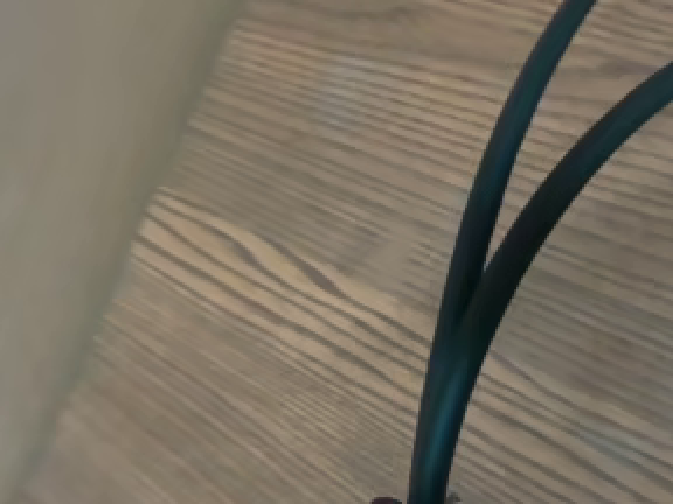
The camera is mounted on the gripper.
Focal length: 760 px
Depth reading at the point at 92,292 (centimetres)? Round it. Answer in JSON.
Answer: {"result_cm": 41}
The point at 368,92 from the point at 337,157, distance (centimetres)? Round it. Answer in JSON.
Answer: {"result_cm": 3}
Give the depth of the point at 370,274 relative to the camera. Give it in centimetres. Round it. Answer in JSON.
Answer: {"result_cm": 32}
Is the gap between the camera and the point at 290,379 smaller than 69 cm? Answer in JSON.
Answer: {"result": true}
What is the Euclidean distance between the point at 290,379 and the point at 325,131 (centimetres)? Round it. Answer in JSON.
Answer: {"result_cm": 11}
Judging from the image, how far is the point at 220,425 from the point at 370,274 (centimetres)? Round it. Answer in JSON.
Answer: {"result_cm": 10}
